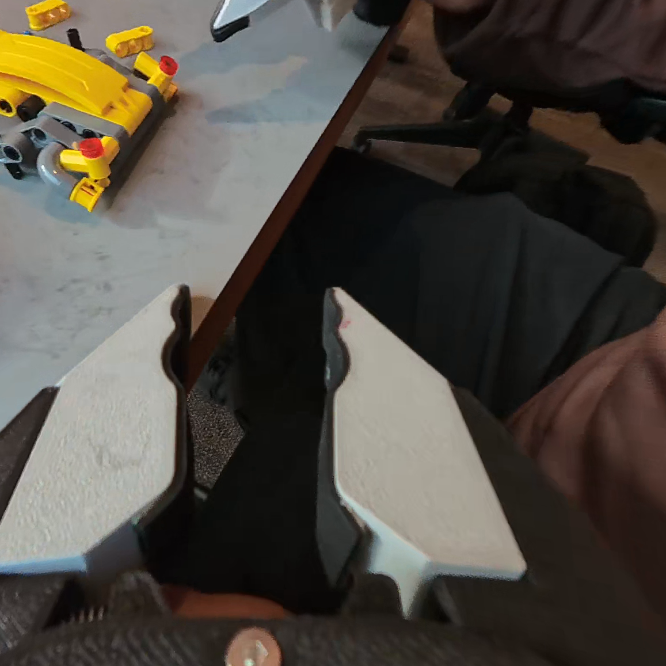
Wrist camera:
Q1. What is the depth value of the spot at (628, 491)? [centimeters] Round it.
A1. 18

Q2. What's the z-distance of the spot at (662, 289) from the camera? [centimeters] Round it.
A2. 34

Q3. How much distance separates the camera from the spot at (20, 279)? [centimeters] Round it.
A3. 14

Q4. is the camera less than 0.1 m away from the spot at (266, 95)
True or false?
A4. false

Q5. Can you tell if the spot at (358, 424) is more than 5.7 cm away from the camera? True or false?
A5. true

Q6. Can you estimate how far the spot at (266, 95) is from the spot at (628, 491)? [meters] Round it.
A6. 0.22

